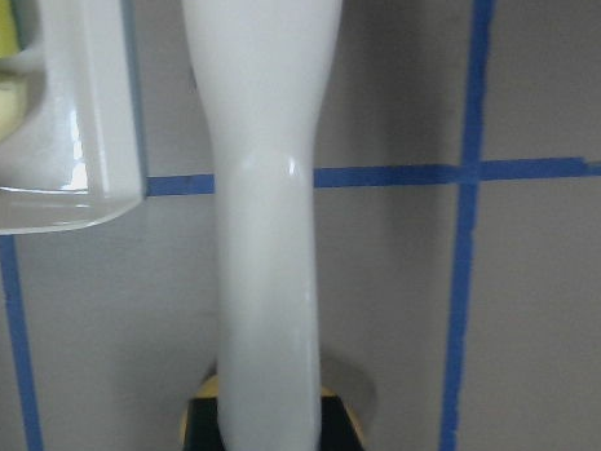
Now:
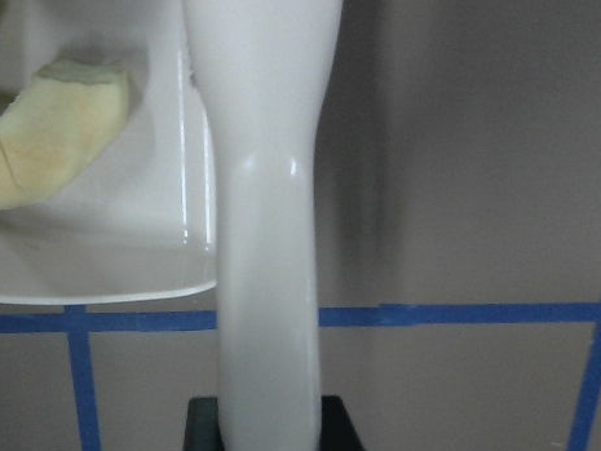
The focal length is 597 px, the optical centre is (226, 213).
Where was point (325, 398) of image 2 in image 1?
on the gripper
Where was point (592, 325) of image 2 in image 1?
out of view
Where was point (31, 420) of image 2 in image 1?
out of view
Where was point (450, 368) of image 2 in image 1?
out of view
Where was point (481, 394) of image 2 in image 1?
out of view
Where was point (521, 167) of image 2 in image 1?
out of view
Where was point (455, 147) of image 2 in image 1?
hidden
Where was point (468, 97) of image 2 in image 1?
hidden
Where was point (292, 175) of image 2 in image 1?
moved
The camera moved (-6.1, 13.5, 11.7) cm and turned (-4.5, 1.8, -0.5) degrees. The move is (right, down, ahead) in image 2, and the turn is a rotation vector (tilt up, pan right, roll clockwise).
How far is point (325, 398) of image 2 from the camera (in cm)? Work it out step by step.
Same point in image 1: it moves with the camera, so can't triangulate
Depth ≈ 15.5 cm
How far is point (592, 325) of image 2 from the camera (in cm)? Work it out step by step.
Same point in image 1: out of view, so can't triangulate
Depth ≈ 26.6 cm
